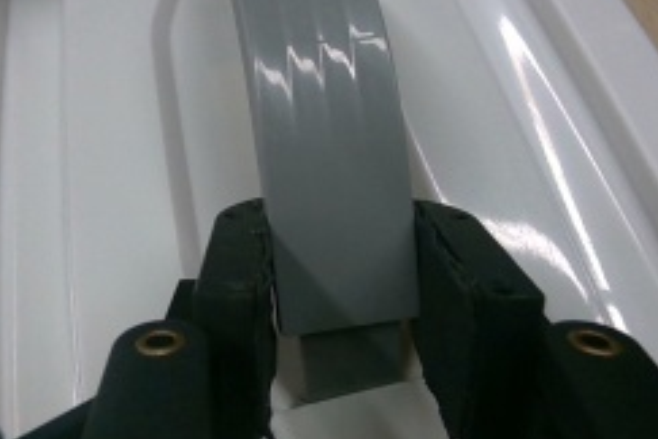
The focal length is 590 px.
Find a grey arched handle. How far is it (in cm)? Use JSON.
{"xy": [307, 12], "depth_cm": 9.3}
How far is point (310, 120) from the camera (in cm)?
9.0
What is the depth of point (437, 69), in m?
0.153
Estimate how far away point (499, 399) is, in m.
0.074
